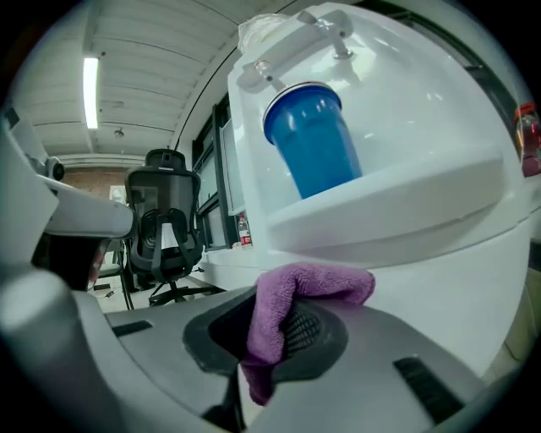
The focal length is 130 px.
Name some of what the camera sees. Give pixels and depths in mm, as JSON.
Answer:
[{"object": "cloth", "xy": [275, 303], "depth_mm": 68}, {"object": "cup", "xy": [314, 139], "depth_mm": 70}]

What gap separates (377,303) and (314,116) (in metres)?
0.14

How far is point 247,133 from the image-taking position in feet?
0.52

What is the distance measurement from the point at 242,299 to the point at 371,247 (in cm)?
9.7

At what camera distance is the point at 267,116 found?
8.4cm

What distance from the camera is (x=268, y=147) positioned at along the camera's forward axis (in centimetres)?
16.6

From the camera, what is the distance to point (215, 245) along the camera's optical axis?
70.83 inches

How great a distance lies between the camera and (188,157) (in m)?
2.01

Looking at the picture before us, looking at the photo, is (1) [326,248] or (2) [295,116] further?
(1) [326,248]

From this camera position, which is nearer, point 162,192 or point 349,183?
point 349,183

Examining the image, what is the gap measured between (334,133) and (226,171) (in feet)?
5.03

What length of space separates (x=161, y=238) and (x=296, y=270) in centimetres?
84.7

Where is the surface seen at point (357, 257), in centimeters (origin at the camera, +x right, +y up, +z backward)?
(6.5, -2.6, -8.1)

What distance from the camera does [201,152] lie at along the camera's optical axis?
210.0 centimetres

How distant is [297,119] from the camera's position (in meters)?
0.07

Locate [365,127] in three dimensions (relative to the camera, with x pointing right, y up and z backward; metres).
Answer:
(0.093, 0.093, -0.091)

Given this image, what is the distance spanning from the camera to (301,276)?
2.79 inches

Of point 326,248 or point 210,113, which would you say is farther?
point 210,113
